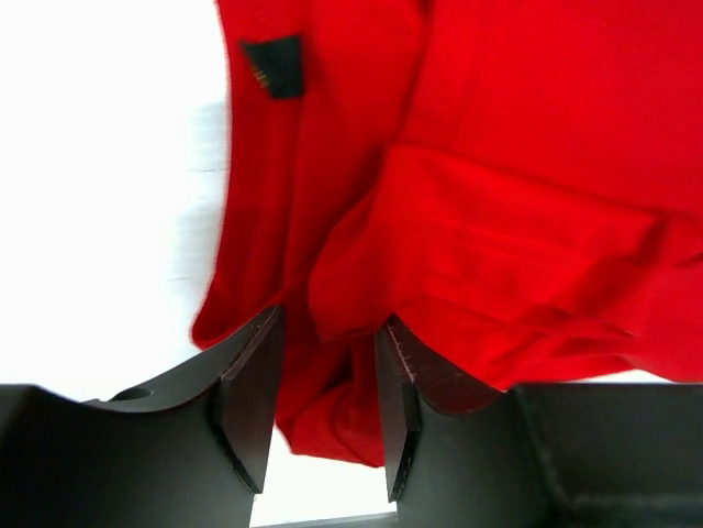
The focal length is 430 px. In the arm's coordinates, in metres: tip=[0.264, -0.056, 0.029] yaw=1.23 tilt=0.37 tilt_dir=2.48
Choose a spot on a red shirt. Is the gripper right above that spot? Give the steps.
Red shirt: at (515, 221)
Spot straight below the gripper: (327, 316)
Error right in the image ≈ 0.067 m
Error up in the image ≈ 0.028 m
Image right, in the arm's axes = (cos(yaw), sin(yaw)) = (cos(1.23), sin(1.23)) = (0.334, 0.942)
Image up, in the arm's axes = (-sin(yaw), cos(yaw)) = (-0.942, 0.334)
Move = error right * image right + error up * image up = 0.067 * (0.334, 0.942) + 0.028 * (-0.942, 0.334) = (-0.004, 0.072) m
New position = tip + move = (0.264, -0.056) + (-0.004, 0.072) = (0.260, 0.016) m
Distance to move = sqrt((-0.004)^2 + 0.072^2) = 0.072 m
Lined up (within 0.02 m)? 0.072 >= 0.02, so no
